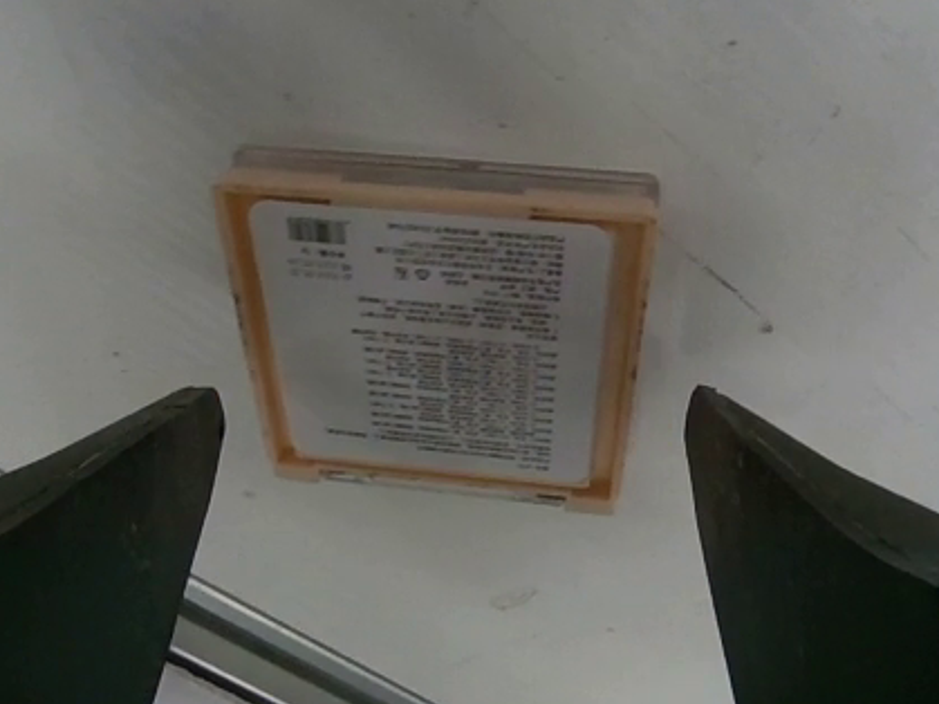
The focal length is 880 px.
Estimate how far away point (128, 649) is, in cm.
11.2
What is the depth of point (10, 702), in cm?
8.5
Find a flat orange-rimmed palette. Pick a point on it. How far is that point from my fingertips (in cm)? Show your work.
Where the fingertips would meet: at (452, 409), depth: about 14.9 cm
Flat orange-rimmed palette: at (433, 332), depth: about 15.2 cm
Forward = object depth - fingertip depth = 15.2 - 14.9 = 0.3 cm
Right of the fingertips: about -0.3 cm
Down from the fingertips: about -1.3 cm
Straight-line distance = sqrt(forward^2 + right^2 + down^2) = sqrt(0.3^2 + (-0.3)^2 + (-1.3)^2) = 1.4 cm
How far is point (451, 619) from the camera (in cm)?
22.4
